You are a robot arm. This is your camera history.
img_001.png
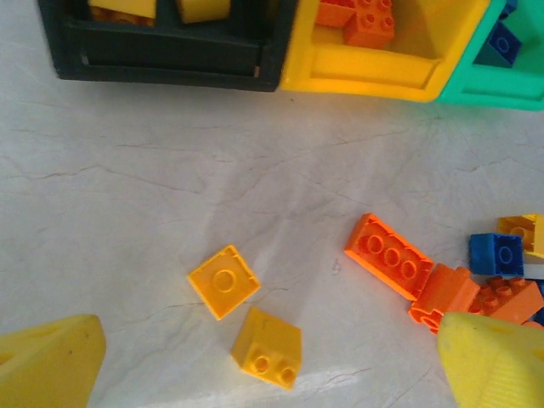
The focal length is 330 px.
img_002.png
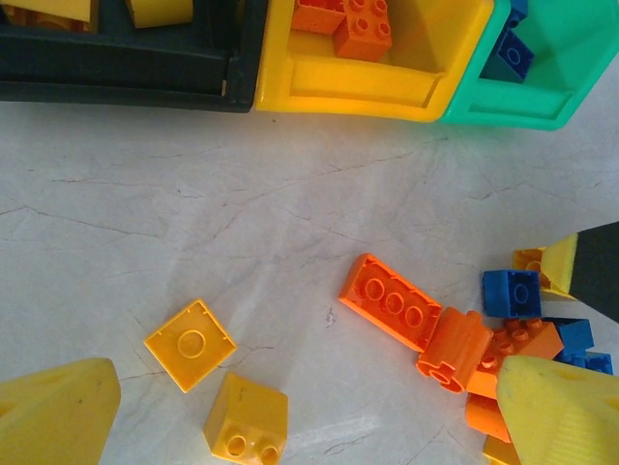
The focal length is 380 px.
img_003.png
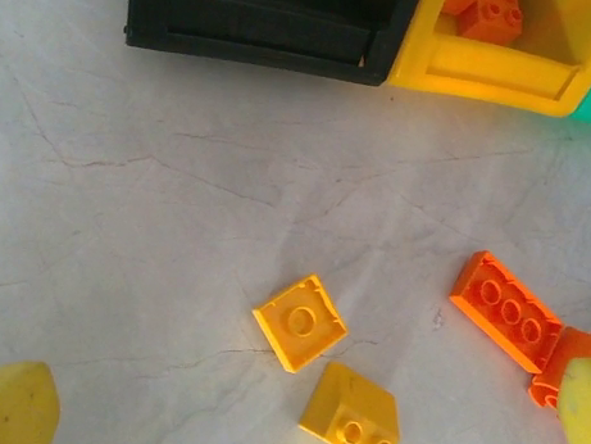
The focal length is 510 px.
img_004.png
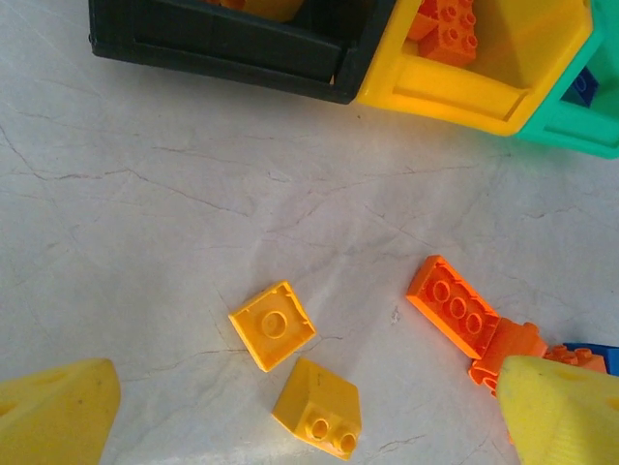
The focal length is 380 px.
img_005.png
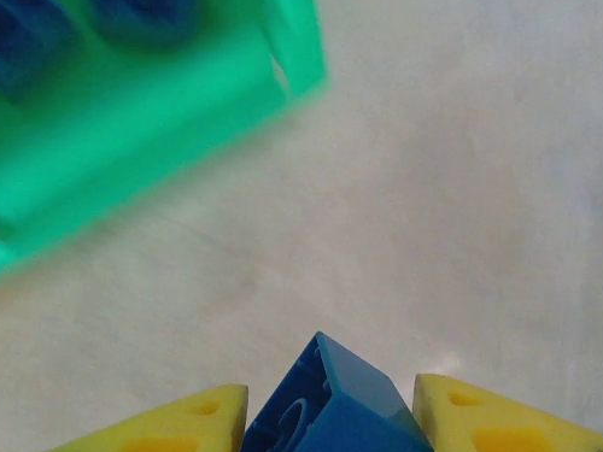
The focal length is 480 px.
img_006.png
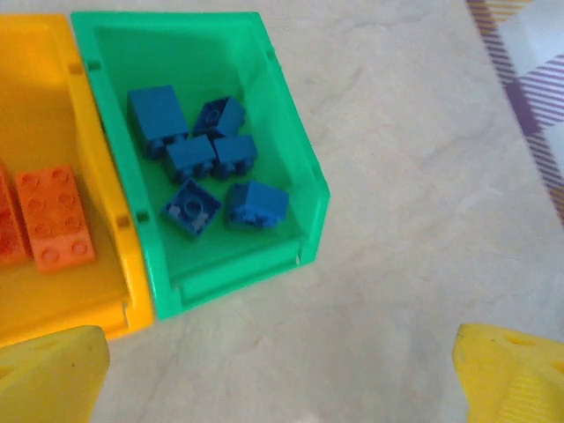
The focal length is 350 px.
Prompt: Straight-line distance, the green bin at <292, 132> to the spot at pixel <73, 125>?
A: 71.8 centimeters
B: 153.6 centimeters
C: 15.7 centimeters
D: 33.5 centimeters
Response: C

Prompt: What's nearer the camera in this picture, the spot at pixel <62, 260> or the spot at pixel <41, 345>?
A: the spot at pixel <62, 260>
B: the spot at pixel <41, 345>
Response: B

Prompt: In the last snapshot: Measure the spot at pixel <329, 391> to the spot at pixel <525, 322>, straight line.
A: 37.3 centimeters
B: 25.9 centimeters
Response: B

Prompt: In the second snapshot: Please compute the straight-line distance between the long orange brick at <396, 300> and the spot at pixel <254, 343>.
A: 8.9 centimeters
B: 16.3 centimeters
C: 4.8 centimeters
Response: A

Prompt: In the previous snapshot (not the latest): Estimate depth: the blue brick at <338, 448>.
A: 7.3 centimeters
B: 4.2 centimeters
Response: A

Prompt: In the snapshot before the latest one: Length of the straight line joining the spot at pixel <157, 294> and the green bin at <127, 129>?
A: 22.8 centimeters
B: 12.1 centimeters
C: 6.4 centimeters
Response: C

